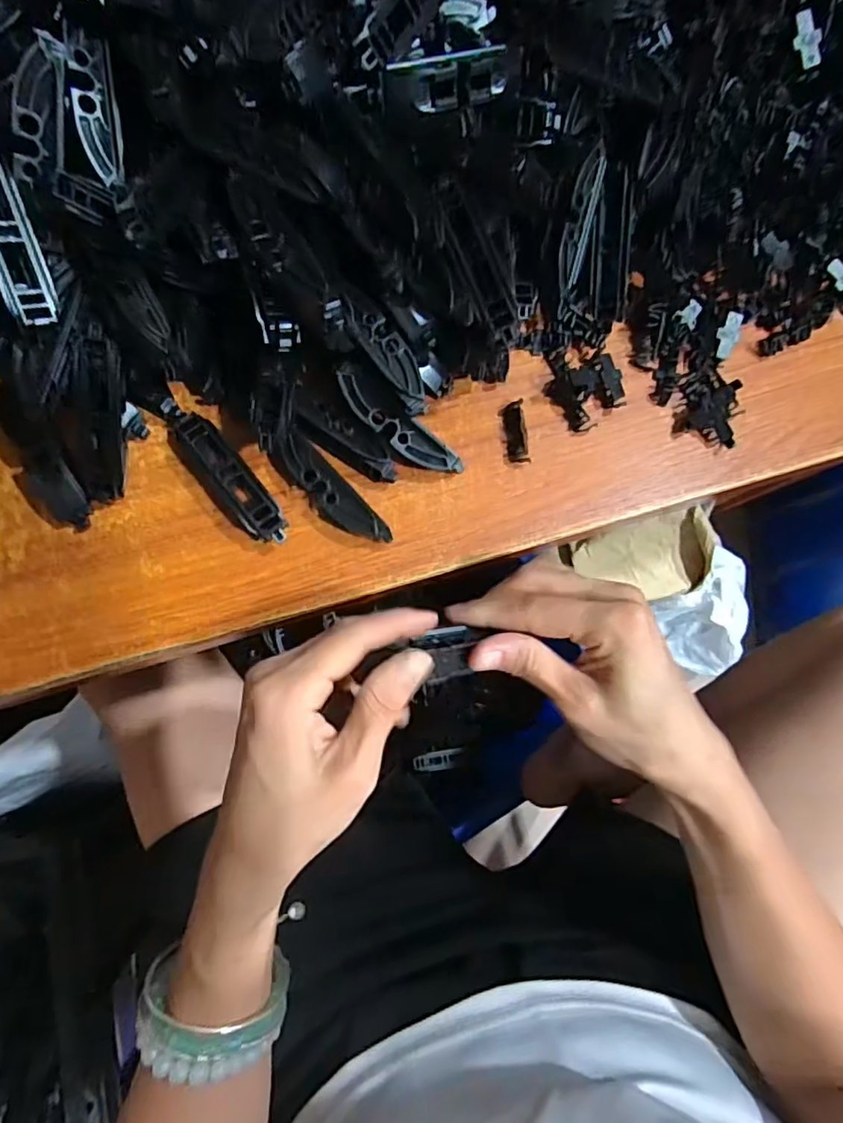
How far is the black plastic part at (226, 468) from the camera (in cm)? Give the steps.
Opposite edges: (173, 412), (277, 543)
Physical span ≈ 8.4 cm
Apparent span = √((277 − 173)² + (543 − 412)²) = 167 px
Focal length ≈ 590 px
Distance from the camera = focal length × physical span ÷ apparent span = 590 × 8.4 ÷ 167 = 29.7 cm
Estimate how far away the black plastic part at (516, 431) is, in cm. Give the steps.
Opposite edges: (510, 402), (519, 464)
Physical span ≈ 3.5 cm
Apparent span = √((519 − 510)² + (464 − 402)²) = 63 px
Distance from the camera = focal length × physical span ÷ apparent span = 590 × 3.5 ÷ 63 = 32.8 cm
